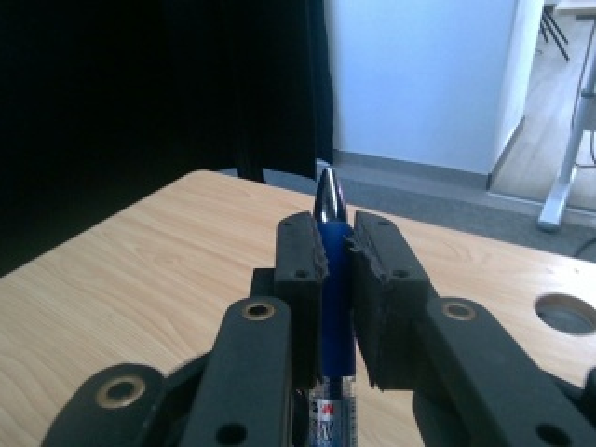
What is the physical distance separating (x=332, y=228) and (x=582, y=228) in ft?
5.650

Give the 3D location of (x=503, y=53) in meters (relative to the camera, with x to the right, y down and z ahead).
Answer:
(0.759, -0.628, 1.481)

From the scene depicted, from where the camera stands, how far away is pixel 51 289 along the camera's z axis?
1.504 feet

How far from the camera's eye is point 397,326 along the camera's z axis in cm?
7.7

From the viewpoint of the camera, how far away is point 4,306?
44.2 cm

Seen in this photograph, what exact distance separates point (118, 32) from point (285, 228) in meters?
1.268

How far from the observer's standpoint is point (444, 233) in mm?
467

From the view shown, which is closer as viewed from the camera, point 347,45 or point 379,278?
point 379,278

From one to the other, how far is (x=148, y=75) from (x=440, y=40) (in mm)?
1104

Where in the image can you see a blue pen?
(334, 261)

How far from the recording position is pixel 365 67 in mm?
1799

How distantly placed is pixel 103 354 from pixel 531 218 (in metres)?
1.625

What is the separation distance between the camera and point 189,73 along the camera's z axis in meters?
1.347

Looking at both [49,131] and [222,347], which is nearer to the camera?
[222,347]

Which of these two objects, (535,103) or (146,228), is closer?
(146,228)

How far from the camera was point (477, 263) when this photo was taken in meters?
0.417

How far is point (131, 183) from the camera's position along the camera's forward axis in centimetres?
126.5

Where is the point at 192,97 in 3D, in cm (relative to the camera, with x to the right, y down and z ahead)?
(-35.8, -42.9, 137.8)
